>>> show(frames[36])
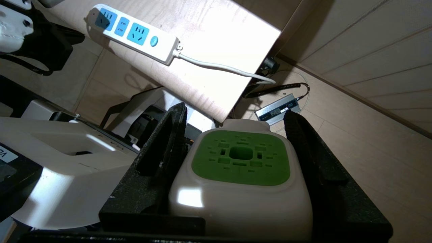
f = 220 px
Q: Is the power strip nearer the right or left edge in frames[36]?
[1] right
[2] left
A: 2
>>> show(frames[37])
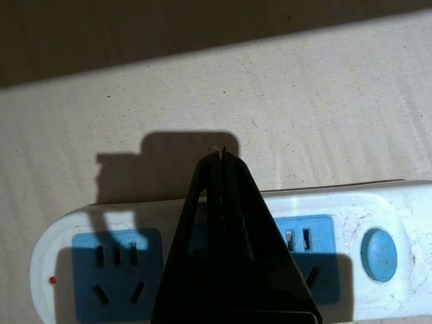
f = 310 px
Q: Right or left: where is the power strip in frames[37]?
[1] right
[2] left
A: 1
